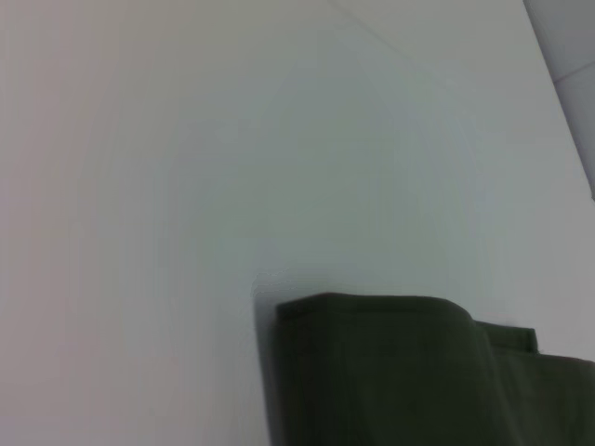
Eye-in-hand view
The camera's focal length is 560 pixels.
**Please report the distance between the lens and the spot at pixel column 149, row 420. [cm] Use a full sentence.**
The spot at pixel column 149, row 420 sits 15.6 cm from the camera.

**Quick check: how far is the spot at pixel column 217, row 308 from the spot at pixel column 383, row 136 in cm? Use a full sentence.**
A straight line from the spot at pixel column 217, row 308 to the spot at pixel column 383, row 136 would be 18.1 cm long.

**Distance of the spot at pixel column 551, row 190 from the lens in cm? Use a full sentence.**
The camera's distance to the spot at pixel column 551, row 190 comes out to 56.9 cm.

